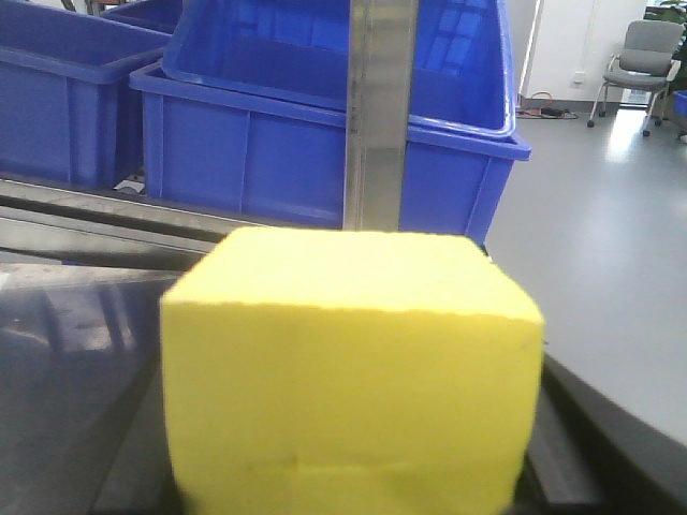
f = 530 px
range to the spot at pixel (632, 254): 2420 millimetres
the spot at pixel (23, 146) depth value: 652 millimetres
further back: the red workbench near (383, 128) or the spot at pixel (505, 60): not in view
